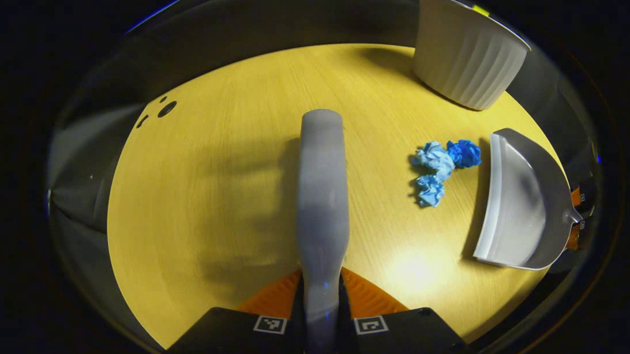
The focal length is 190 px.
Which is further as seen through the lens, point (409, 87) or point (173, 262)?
point (409, 87)

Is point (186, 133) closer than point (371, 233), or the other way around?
point (371, 233)

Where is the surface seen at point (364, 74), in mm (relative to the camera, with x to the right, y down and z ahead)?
(76, -185, 241)

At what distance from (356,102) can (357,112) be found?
2.1cm

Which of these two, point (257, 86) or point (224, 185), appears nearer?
point (224, 185)

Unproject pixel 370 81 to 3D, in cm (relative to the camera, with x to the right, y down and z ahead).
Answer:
(8.0, -16.4, 23.2)

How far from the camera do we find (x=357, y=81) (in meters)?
0.23

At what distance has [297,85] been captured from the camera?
0.758ft

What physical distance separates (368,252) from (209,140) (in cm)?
22.3

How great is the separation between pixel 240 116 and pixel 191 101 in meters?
0.14

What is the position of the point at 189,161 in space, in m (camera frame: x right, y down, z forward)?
(-0.153, -0.024, 0.188)

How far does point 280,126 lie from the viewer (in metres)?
0.20

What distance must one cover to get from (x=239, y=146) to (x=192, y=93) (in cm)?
21.1

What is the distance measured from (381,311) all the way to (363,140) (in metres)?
0.17

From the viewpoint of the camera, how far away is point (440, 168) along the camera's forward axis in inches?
5.82

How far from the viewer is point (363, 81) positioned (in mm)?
231

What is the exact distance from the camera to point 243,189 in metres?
0.17

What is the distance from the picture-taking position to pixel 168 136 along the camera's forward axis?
0.21 m

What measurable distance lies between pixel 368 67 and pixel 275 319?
1.188 ft

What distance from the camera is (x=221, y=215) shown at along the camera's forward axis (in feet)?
0.53

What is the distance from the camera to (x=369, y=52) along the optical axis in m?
0.28
